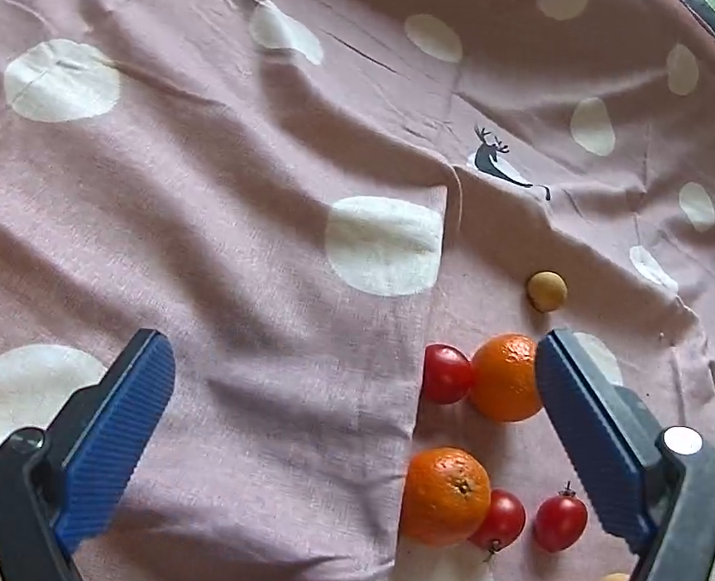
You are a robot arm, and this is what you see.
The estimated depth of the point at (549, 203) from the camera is 34.2 centimetres.
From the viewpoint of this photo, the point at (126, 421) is 9.0 centimetres away.
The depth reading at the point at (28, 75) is 20.9 centimetres.
